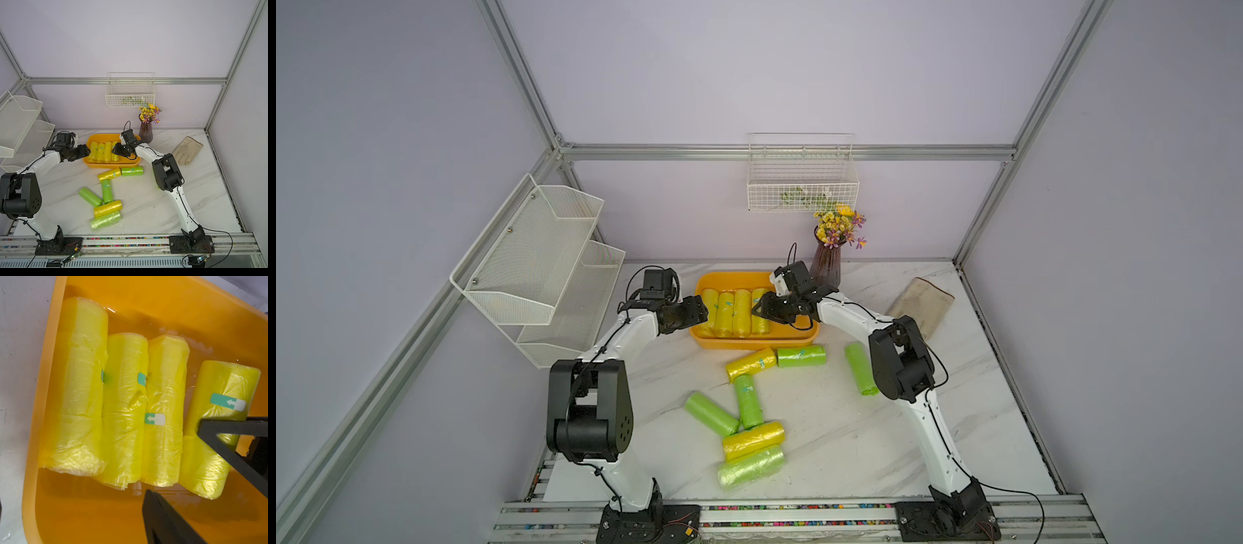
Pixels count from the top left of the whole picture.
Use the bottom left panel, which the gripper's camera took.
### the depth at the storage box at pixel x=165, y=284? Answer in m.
0.204

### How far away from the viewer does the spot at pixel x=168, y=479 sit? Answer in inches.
7.9

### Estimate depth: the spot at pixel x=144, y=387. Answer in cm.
19.0

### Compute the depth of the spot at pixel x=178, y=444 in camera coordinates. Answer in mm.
209

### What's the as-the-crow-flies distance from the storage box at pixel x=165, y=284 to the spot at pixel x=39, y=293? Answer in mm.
131

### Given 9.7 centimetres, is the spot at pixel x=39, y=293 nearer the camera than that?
no

